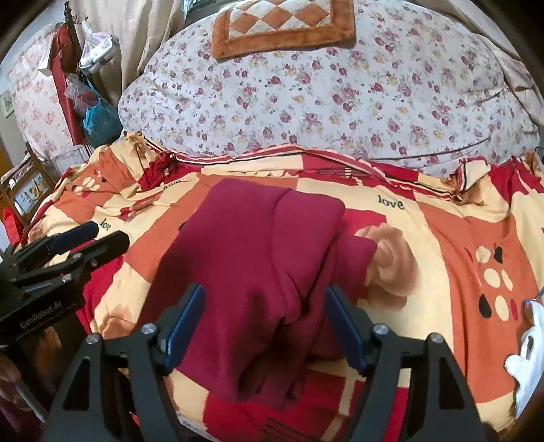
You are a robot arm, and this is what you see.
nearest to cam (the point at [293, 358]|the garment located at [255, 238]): point at [293, 358]
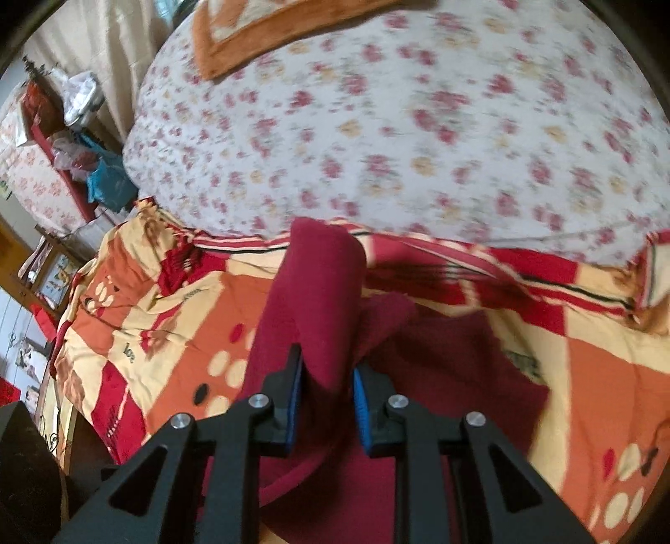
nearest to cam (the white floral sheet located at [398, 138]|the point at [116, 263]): white floral sheet located at [398, 138]
